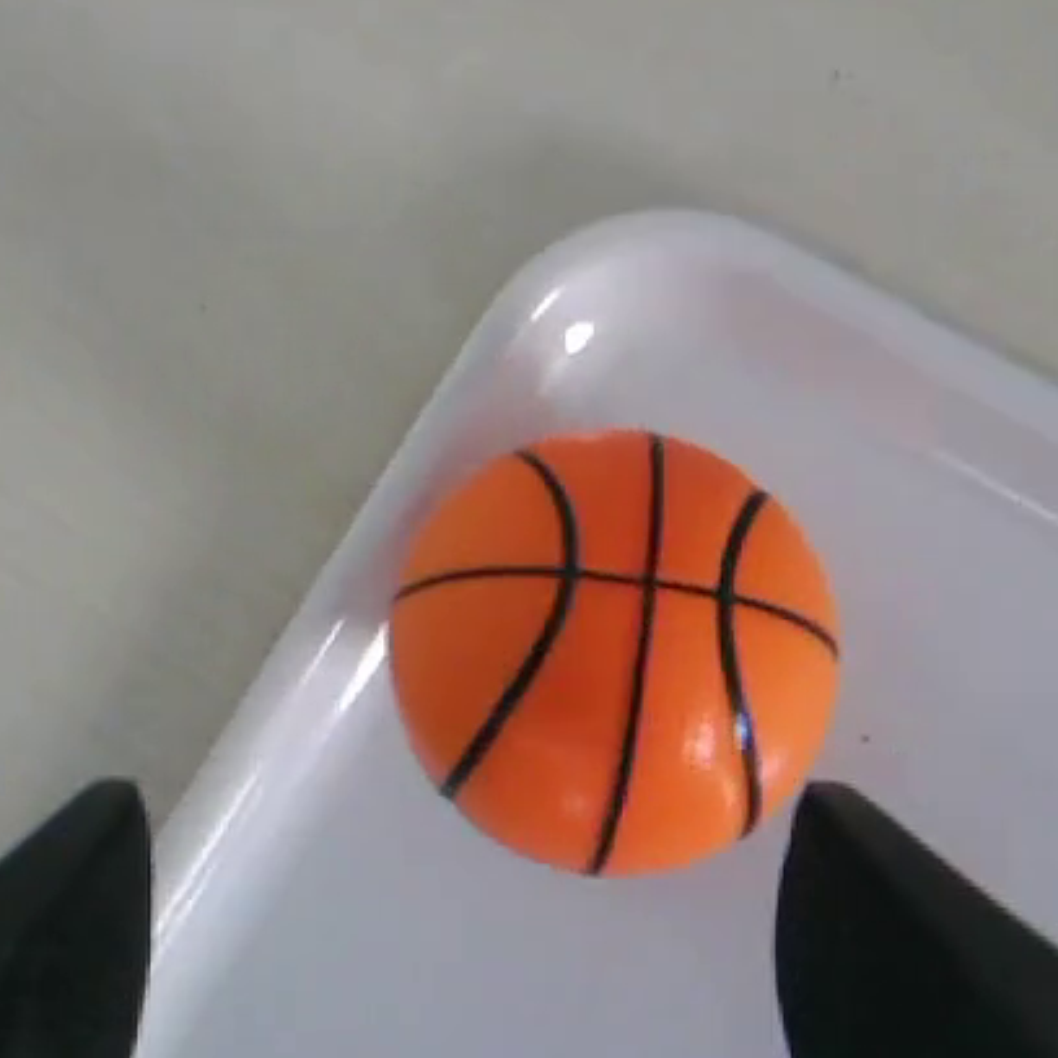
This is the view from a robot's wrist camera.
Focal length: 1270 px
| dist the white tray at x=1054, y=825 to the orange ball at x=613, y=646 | 3.3in |
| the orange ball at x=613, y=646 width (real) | 2.2in |
